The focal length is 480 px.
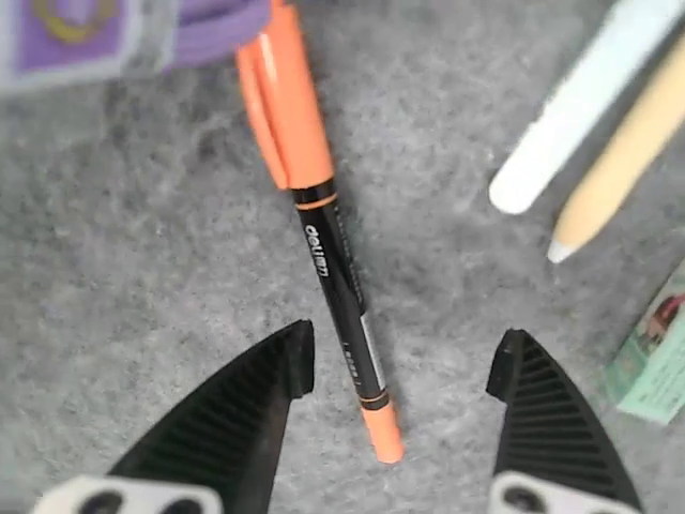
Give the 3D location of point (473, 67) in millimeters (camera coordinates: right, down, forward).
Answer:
(29, -46, 117)

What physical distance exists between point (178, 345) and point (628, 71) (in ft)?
0.471

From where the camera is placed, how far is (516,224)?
13.3 cm

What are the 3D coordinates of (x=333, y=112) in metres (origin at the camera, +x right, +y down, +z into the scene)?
(-0.005, -0.036, 0.122)

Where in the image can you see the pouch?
(107, 32)

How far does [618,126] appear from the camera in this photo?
0.398 ft

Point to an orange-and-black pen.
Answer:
(322, 213)

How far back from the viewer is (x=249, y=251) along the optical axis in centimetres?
13.8

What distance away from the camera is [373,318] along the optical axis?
0.145m

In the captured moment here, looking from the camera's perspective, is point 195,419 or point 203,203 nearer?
point 195,419

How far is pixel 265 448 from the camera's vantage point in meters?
0.094

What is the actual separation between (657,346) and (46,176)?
0.174 metres

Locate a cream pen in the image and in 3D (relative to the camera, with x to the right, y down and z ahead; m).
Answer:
(621, 149), at (0.065, -0.026, 0.118)

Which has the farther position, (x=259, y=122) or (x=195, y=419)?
(x=259, y=122)

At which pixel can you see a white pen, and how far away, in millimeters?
(577, 107), 117 millimeters

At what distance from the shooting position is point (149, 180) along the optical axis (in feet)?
0.426

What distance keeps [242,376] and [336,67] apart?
2.98 inches

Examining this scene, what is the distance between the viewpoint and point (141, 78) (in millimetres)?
119

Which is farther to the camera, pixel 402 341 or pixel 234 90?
pixel 402 341

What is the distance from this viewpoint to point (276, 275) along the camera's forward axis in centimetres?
14.1

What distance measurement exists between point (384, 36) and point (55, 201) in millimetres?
98
